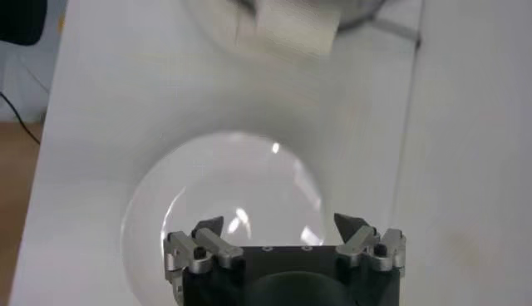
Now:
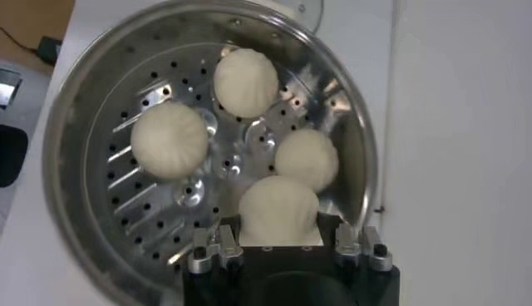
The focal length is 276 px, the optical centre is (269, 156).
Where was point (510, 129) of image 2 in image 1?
out of view
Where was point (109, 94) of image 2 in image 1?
out of view
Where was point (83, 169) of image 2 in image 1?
out of view
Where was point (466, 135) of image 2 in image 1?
out of view
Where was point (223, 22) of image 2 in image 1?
out of view
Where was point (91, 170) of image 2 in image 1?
out of view
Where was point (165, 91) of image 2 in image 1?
out of view
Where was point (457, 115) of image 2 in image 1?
out of view
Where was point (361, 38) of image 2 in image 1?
out of view
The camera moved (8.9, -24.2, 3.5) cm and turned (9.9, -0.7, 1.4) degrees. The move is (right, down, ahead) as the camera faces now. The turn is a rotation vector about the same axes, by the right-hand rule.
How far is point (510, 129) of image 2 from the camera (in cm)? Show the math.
In image 1: out of view, so can't triangulate
Estimated depth ≈ 35.8 cm
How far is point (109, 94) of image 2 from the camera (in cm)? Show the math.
In image 1: out of view, so can't triangulate
Estimated depth ≈ 27.6 cm
